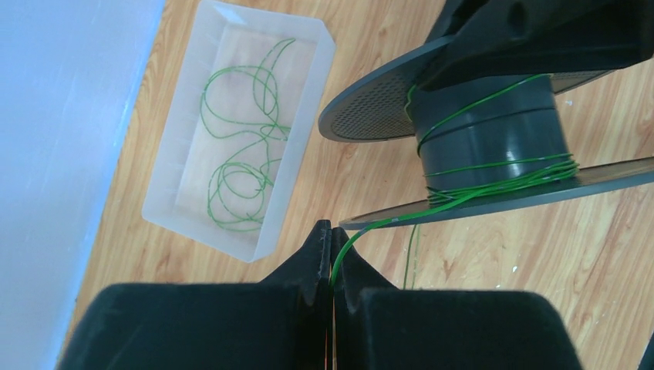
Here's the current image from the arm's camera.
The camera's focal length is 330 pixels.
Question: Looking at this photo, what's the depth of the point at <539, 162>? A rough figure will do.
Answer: 6 in

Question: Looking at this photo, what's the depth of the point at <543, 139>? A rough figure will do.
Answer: 7 in

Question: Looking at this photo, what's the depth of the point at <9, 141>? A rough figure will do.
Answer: 15 in

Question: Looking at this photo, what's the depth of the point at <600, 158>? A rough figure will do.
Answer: 14 in

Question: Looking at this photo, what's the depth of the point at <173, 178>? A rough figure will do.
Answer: 18 in

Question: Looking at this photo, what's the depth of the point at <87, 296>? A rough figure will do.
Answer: 21 in

